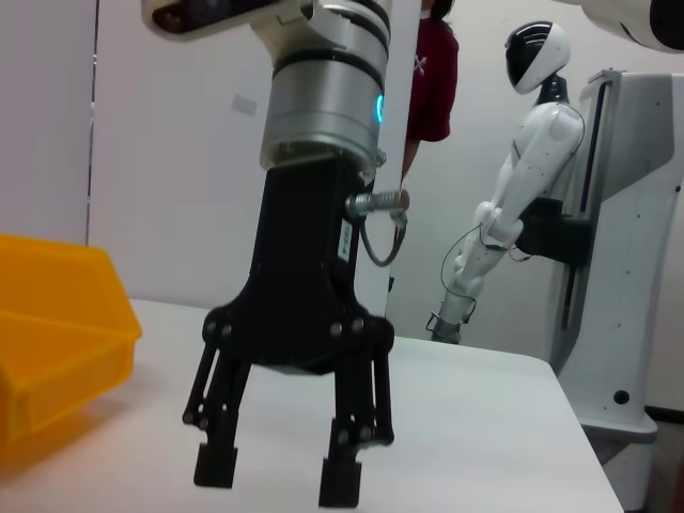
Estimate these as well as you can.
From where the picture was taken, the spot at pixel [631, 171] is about 1783mm away.
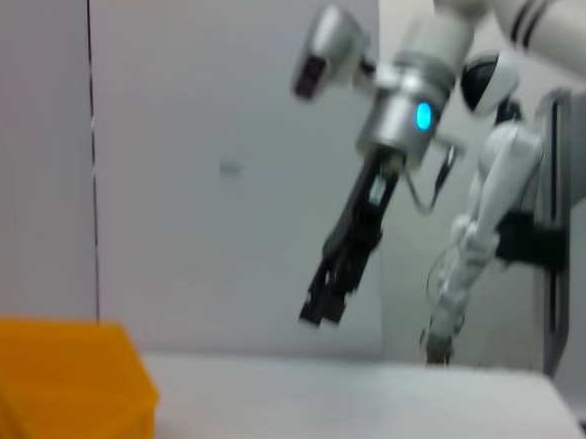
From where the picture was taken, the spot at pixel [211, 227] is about 843mm away.
